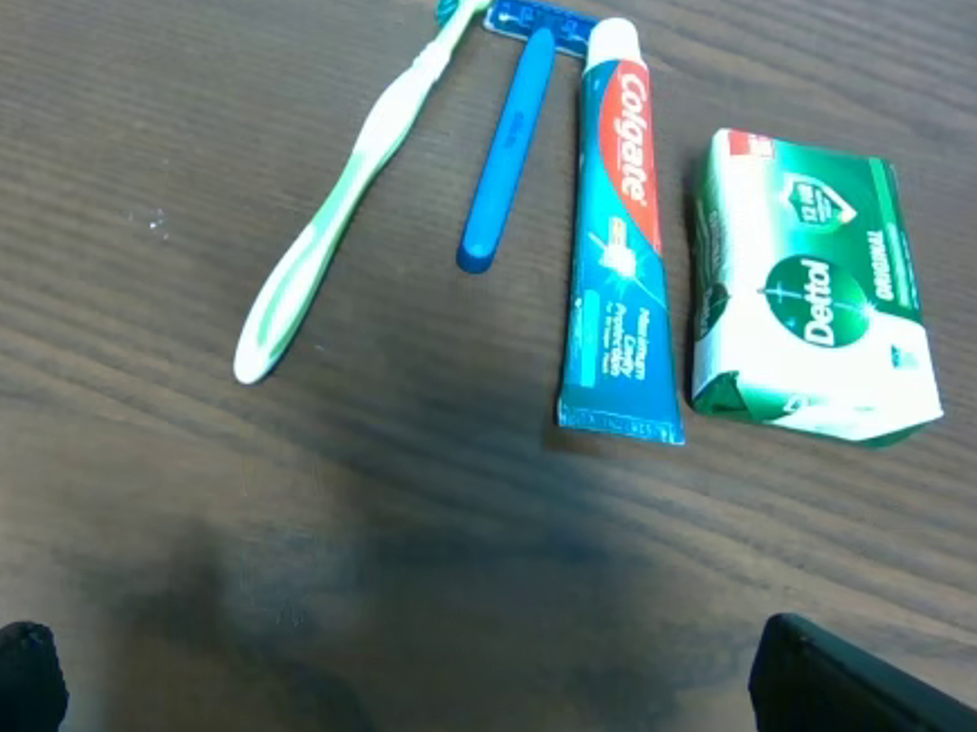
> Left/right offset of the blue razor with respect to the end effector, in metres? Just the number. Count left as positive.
-0.049
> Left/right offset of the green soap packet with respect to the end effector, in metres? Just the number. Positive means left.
-0.107
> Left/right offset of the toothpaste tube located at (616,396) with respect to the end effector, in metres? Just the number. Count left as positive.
-0.059
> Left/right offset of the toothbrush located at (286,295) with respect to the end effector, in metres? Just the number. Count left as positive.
0.026
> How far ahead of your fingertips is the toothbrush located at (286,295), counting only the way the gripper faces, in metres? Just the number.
0.112
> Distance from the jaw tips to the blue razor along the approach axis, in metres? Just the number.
0.211
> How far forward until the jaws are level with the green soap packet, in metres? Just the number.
0.100
